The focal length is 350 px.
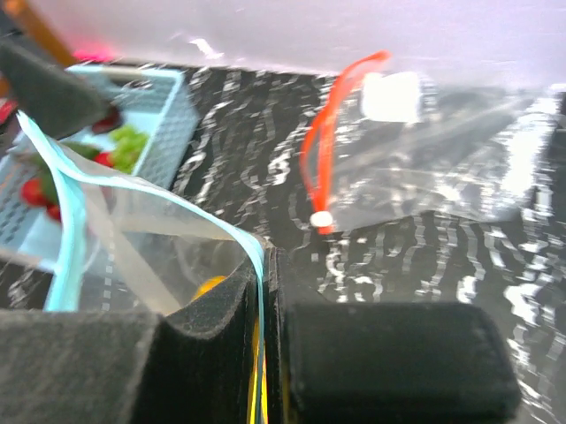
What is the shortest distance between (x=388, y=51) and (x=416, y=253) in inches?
11.04

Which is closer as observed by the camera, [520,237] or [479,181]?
[520,237]

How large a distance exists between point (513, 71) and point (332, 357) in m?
0.549

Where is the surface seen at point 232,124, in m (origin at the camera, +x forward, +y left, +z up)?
(0.526, 0.078, 0.138)

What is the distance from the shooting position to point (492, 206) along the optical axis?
0.401 m

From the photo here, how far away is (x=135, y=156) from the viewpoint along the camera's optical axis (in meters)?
0.436

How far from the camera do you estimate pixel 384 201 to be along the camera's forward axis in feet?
1.403

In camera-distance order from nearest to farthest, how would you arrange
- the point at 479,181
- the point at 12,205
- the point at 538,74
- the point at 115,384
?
the point at 115,384 < the point at 479,181 < the point at 538,74 < the point at 12,205

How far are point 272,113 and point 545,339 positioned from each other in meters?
0.428

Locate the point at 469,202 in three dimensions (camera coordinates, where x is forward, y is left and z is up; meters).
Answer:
(0.408, -0.219, 0.015)

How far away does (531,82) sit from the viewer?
0.455 metres

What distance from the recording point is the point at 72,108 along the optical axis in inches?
7.92

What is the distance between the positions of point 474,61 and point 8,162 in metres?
0.635

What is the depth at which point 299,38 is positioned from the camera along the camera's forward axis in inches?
19.80

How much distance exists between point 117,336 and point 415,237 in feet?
1.326

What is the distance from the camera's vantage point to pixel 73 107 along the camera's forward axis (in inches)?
7.89

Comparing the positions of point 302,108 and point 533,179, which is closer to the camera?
point 533,179

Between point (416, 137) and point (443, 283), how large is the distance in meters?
0.195

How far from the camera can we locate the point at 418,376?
0.035 metres

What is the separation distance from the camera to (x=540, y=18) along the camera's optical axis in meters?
0.389

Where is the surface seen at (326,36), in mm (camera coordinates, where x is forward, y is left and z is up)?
(486, -61, 251)

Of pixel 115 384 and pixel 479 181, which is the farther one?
pixel 479 181

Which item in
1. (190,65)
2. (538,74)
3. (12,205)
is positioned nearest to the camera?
(538,74)
